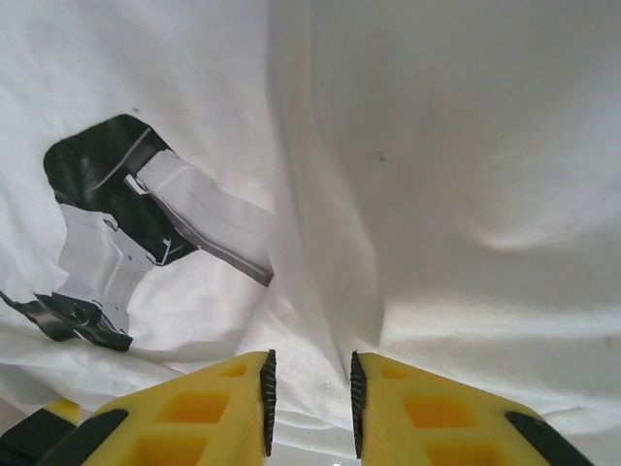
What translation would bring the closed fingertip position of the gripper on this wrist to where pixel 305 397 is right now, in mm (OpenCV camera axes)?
(-3, 49, 98)

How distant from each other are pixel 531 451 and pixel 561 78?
7.0 centimetres

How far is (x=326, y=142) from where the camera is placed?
104 mm

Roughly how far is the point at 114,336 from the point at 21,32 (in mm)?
180

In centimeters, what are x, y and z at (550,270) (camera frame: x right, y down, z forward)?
(6.8, 1.0, 10.5)

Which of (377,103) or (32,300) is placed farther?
(32,300)

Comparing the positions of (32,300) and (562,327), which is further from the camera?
(32,300)

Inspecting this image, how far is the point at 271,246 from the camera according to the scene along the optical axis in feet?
0.45

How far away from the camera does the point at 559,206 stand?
9.3 centimetres

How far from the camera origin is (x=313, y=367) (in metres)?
0.17

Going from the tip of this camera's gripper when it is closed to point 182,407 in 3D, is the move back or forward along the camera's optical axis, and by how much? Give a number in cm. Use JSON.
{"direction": "back", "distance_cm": 2.2}

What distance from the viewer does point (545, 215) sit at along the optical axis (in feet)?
0.31

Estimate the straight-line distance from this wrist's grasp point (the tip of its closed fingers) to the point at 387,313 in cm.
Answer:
5.0

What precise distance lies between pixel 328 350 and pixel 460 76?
0.389ft

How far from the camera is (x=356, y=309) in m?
0.14

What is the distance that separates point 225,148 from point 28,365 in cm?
34.4

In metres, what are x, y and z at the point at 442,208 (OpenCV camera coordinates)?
(0.037, -0.007, 0.104)

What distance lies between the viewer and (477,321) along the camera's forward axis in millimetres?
125

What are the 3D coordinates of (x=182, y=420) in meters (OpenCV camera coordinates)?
(-0.024, 0.036, 0.072)

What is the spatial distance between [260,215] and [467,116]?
0.231 feet

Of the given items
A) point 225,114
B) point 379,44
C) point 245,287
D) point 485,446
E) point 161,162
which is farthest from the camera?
point 245,287

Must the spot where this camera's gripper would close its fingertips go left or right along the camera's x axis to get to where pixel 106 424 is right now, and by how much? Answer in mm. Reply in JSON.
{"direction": "left", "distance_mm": 33}

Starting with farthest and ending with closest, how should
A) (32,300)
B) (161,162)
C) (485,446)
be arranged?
(32,300) → (161,162) → (485,446)

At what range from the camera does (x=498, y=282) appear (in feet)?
0.37

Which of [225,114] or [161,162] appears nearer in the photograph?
[225,114]

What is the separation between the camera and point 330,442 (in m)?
0.22

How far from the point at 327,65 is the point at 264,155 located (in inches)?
1.31
